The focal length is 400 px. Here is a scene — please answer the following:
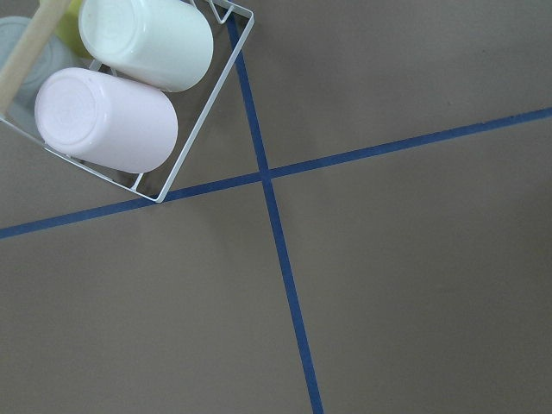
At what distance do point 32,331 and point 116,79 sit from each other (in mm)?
274

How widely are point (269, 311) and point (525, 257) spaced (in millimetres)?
260

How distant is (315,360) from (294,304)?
56mm

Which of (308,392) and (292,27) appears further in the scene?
(292,27)

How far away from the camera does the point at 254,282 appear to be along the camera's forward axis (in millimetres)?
399

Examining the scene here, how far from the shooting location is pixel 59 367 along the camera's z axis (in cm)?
39.0

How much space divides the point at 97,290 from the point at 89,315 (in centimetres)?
2.5

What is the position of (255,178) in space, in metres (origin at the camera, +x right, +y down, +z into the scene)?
(-0.021, -0.032, 0.414)

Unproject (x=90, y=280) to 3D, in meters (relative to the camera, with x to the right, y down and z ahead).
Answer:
(-0.186, 0.072, 0.402)

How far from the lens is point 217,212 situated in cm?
40.9

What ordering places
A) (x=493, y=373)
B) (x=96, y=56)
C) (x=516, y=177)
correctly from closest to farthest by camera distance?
(x=96, y=56) < (x=493, y=373) < (x=516, y=177)

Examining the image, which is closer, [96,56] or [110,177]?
[96,56]

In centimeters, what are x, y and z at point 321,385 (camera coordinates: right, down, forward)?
(4.3, 16.8, 38.4)

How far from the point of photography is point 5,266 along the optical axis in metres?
0.406

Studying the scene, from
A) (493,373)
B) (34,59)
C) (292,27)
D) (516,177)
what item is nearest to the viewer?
(34,59)

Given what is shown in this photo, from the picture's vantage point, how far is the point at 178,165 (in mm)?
414

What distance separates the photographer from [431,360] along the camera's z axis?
15.16 inches

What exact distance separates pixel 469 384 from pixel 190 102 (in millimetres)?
395

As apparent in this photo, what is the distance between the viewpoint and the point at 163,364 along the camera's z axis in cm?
38.9

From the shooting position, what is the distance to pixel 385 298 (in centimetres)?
39.4

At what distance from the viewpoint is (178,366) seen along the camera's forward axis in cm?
38.8

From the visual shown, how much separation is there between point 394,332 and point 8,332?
0.381 meters
